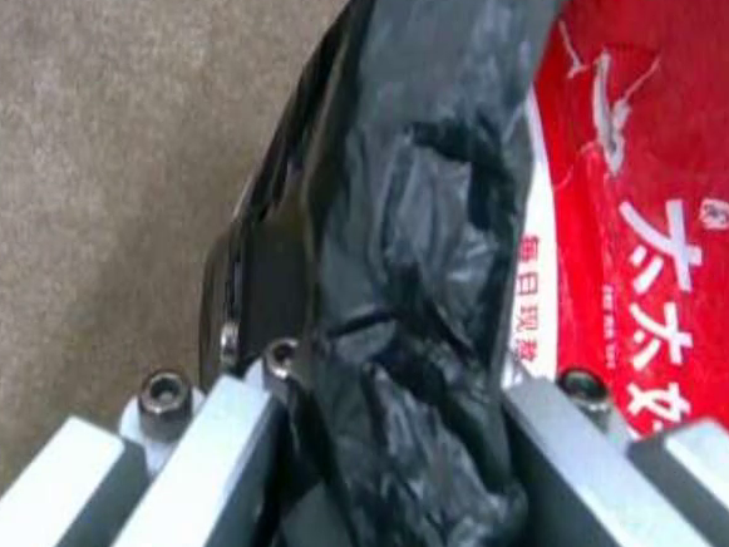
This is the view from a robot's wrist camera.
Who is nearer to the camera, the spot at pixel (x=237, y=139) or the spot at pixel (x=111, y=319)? The spot at pixel (x=111, y=319)
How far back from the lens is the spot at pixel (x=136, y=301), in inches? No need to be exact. 18 inches
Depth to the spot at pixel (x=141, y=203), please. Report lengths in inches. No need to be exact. 19 inches
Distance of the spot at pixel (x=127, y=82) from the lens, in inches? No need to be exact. 20 inches
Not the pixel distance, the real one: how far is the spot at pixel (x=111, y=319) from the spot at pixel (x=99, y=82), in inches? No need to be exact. 6 inches
